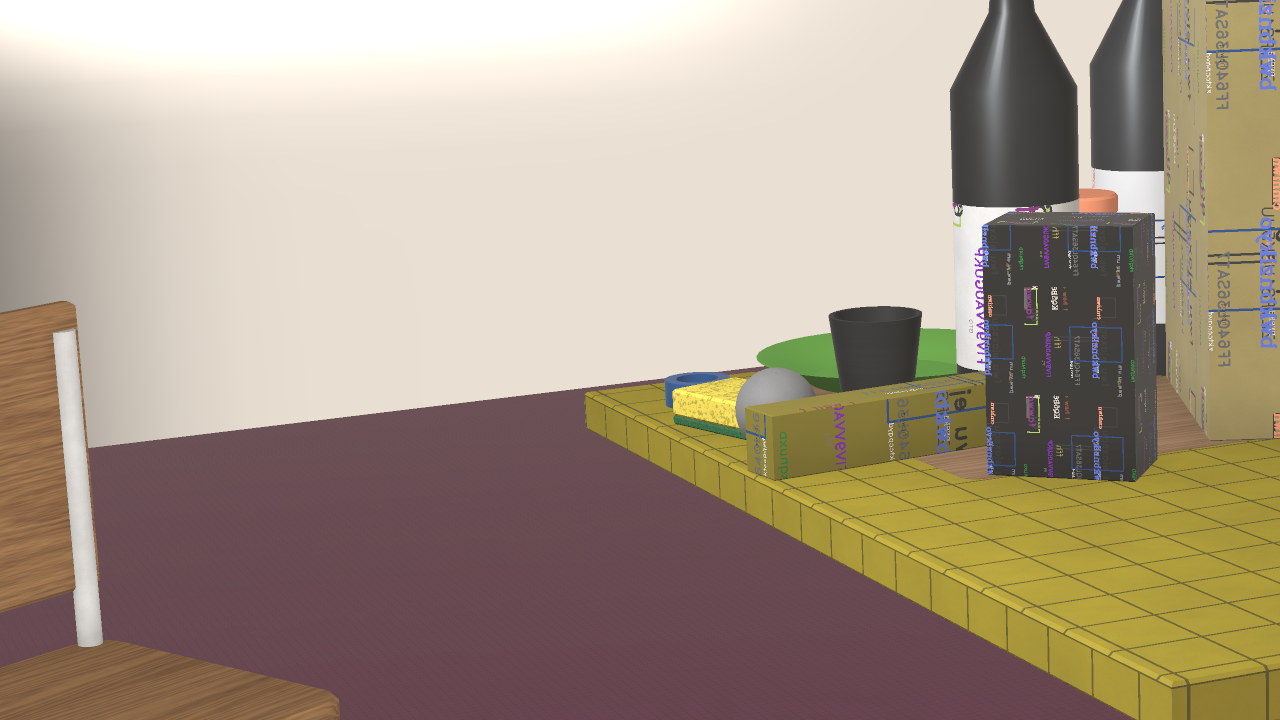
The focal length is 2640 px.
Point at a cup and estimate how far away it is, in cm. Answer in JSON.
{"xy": [875, 345], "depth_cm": 184.4}
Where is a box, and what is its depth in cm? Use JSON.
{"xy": [1070, 344], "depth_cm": 166.3}
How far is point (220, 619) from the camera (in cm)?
473.0
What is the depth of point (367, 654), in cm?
447.4
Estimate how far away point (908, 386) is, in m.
1.776
